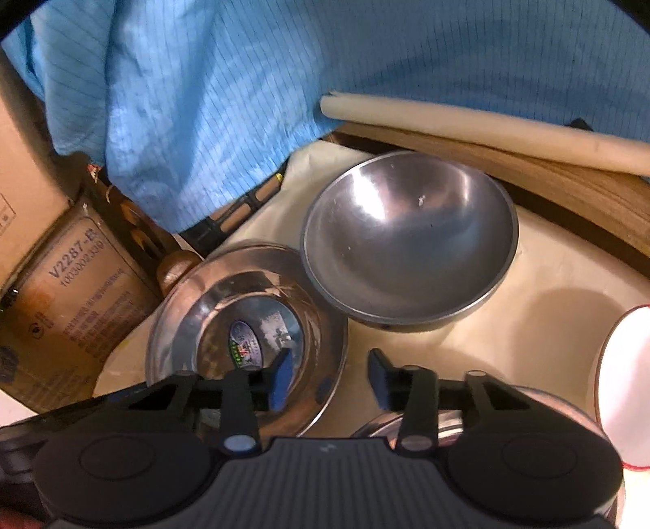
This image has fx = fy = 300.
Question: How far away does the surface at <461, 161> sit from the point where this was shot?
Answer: 16.8 cm

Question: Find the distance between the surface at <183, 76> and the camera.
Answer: 13.6 cm

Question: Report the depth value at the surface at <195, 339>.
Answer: 20.2 cm

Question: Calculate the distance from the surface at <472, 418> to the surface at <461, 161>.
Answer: 15.9 cm

